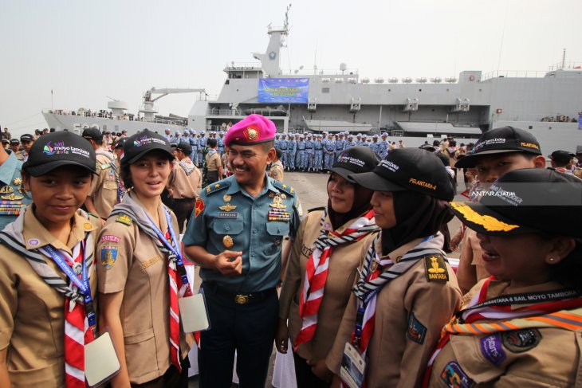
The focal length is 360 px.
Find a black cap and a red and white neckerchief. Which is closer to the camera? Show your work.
Black cap: at (409, 174), depth ≈ 97.0 cm
Red and white neckerchief: at (322, 267), depth ≈ 118.7 cm
Comparison: 97.0 < 118.7
Closer: black cap
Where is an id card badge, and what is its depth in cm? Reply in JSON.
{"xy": [194, 313], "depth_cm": 121.0}
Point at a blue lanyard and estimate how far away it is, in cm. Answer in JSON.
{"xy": [76, 280], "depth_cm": 95.3}
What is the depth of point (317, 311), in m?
1.226
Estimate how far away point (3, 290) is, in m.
0.851
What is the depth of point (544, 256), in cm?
73.2
